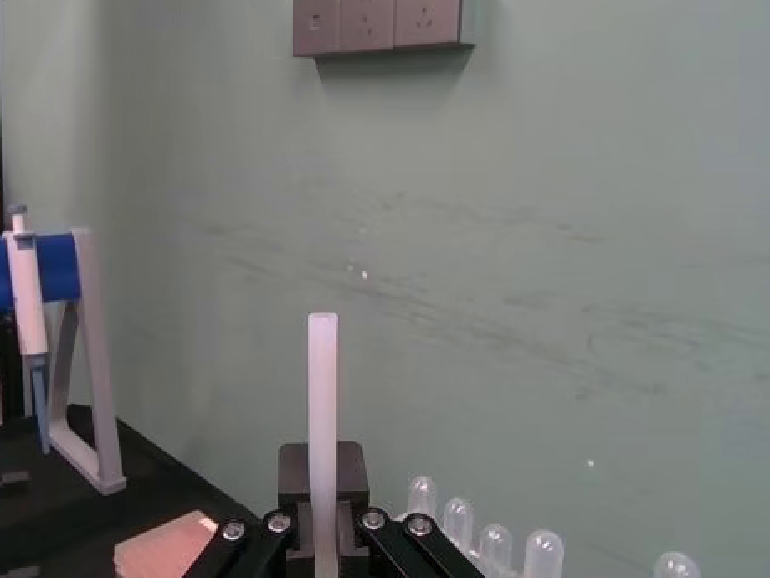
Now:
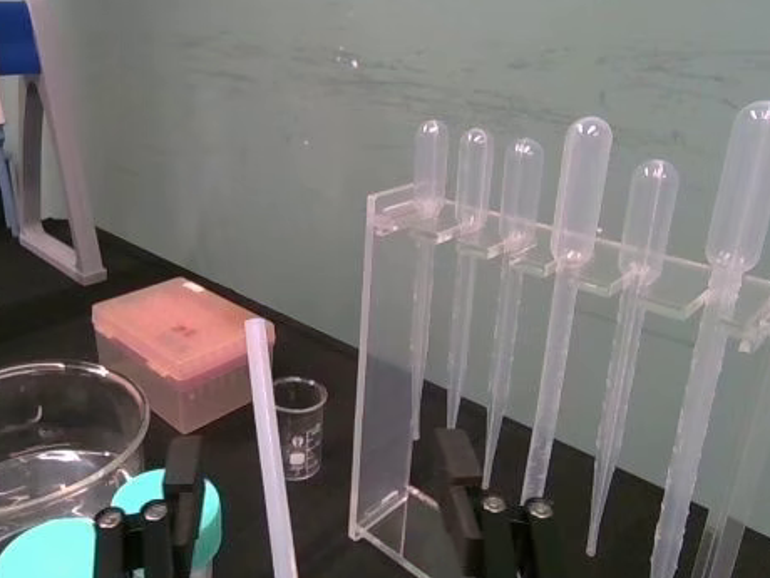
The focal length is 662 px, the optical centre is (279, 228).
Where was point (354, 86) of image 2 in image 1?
[363, 294]
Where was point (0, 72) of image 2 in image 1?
[45, 300]
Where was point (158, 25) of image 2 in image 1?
[184, 210]
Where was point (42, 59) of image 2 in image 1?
[83, 285]
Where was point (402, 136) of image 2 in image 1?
[407, 347]
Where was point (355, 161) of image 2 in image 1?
[363, 363]
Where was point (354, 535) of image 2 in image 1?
out of view
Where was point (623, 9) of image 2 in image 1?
[605, 267]
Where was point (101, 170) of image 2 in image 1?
[120, 330]
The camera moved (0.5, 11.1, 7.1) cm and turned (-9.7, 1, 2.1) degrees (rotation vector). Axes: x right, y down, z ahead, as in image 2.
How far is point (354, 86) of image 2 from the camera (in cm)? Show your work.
Match in image 1: (363, 294)
Lens distortion: small
Without the rotation = (363, 294) rotated by (9.7, -1, -2.1) degrees = (351, 179)
Disparity in y = 179 − 86 = 93 px
Pixels from centre = 179 − 228 = -49 px
Depth = (focal length × move down − pixels from centre × move ahead) ÷ disparity = (662 × 11.1 − (-49) × 7.1) ÷ 93 = (7348.2 − (-347.9)) ÷ 93 = 7696.1 ÷ 93 = 82.8 cm
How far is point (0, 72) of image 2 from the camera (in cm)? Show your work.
Match in image 1: (45, 300)
Lens distortion: small
Without the rotation = (45, 300) rotated by (9.7, -1, -2.1) degrees = (34, 196)
Disparity in y = 196 − 72 = 124 px
Pixels from centre = 196 − 228 = -32 px
Depth = (focal length × move down − pixels from centre × move ahead) ÷ disparity = (662 × 11.1 − (-32) × 7.1) ÷ 124 = (7348.2 − (-227.2)) ÷ 124 = 7575.4 ÷ 124 = 61.1 cm
